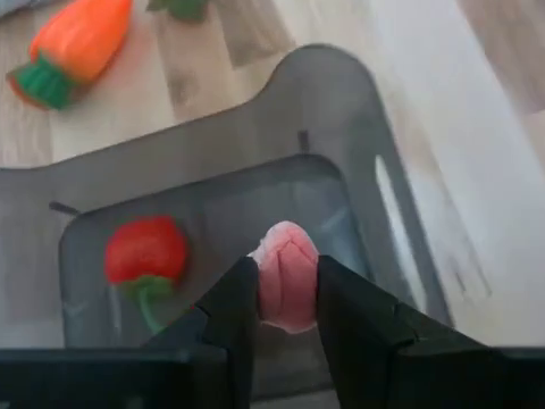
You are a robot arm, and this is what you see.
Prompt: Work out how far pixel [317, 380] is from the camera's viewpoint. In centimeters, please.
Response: 17.7 cm

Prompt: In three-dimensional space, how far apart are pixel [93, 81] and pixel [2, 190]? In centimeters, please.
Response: 10.1 cm

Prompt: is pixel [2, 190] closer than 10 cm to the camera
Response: no

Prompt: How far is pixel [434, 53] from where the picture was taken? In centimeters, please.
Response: 20.6 cm

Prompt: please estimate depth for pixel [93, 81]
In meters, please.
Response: 0.239 m

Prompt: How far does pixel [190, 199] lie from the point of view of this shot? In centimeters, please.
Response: 20.9 cm

